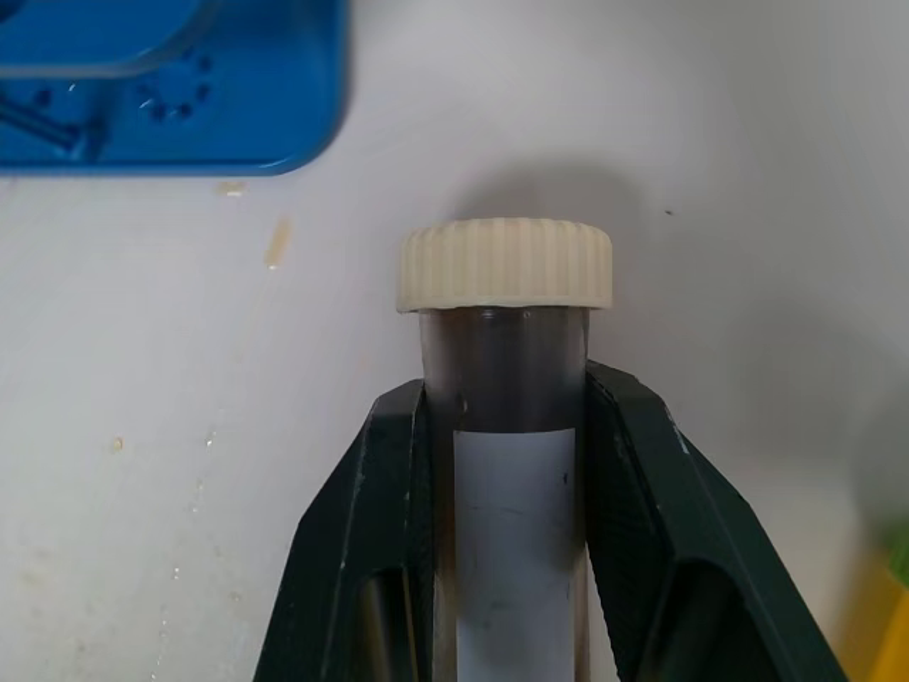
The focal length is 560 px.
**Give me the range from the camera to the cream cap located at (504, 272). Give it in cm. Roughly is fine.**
The cream cap located at (504, 272) sits about 8 cm away.

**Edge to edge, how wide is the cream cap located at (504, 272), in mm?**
My estimate is 12 mm.

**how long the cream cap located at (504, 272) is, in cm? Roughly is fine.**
3 cm or so.

